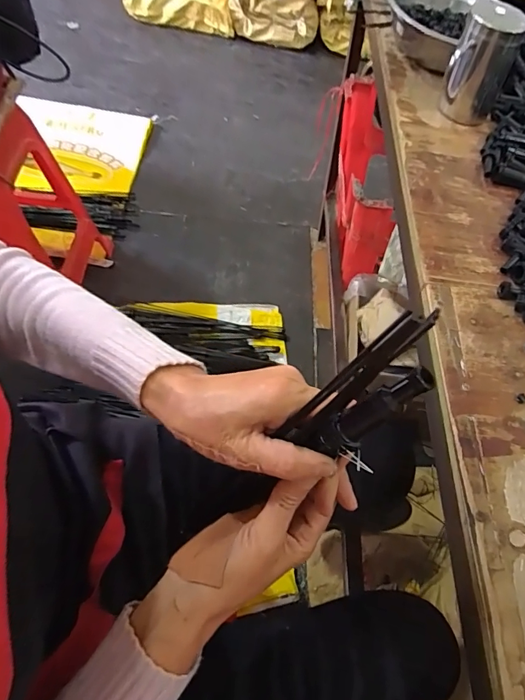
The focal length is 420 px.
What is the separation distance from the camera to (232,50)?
6.686 ft

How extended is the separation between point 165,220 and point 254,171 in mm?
385

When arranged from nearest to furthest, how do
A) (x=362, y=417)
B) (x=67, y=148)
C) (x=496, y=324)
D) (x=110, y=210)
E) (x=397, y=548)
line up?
1. (x=362, y=417)
2. (x=496, y=324)
3. (x=397, y=548)
4. (x=110, y=210)
5. (x=67, y=148)

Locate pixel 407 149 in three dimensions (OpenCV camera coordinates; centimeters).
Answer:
(20.9, -26.4, 58.8)

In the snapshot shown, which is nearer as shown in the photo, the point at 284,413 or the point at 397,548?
the point at 284,413

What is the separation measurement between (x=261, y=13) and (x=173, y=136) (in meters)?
0.749

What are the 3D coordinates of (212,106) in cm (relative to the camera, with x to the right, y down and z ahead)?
(-15.1, -90.1, 182.3)

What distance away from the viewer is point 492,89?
0.651m

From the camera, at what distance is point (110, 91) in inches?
70.02

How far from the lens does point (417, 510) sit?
0.966 m

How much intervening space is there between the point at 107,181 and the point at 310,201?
2.196 feet

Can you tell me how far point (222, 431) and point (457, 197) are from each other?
467 mm

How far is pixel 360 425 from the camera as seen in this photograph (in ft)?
0.730

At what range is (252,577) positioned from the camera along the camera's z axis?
253 mm

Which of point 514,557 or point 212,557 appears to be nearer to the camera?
point 212,557

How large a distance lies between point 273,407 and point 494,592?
0.238 metres

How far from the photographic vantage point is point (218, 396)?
271mm

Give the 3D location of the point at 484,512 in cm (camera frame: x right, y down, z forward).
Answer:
(19.3, 14.4, 31.9)

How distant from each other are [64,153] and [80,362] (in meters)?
1.511

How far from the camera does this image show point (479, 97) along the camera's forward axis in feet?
2.142

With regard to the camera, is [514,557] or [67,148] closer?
[514,557]

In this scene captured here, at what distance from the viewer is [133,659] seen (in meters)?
0.256

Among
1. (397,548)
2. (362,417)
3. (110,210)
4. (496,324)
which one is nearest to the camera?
(362,417)
